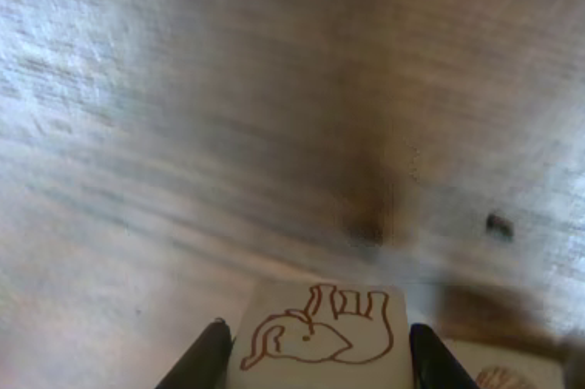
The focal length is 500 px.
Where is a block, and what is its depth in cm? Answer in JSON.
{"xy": [318, 382], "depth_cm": 7.5}
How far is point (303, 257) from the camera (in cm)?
11.9
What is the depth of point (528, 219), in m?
0.094
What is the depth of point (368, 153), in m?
0.094
